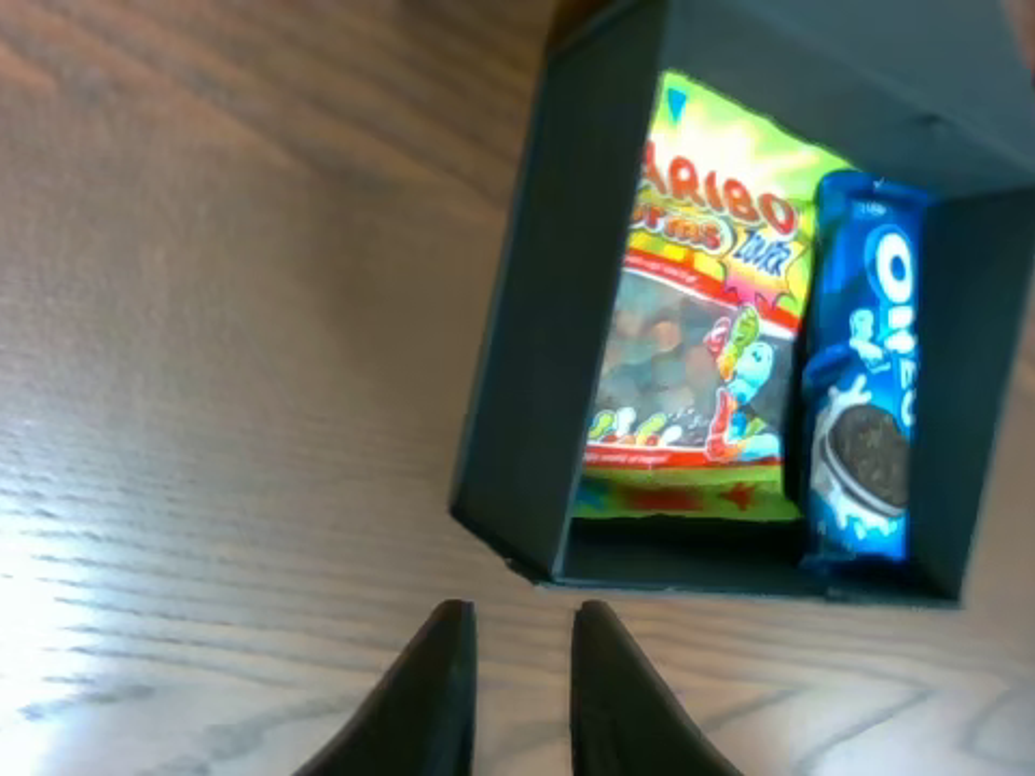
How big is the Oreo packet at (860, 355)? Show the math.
Actual span ≈ 16.5 cm
Edges: (847, 557), (873, 178)
Span in the image = √((873 − 847)² + (557 − 178)²) = 380 px
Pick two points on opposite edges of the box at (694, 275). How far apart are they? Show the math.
Actual span ≈ 21.1 cm
Edges: (508, 236), (1014, 344)
Span in the image = √((1014 − 508)² + (344 − 236)²) = 517 px
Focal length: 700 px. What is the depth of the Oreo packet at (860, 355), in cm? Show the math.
Depth = focal length × actual span ÷ span in the image = 700 × 16.5 ÷ 380 = 30.4 cm
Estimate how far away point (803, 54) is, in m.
0.23
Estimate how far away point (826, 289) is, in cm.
30.6
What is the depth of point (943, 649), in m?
0.41
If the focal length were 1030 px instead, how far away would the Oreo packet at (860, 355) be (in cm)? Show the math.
Depth = focal length × actual span ÷ span in the image = 1030 × 16.5 ÷ 380 = 44.7 cm
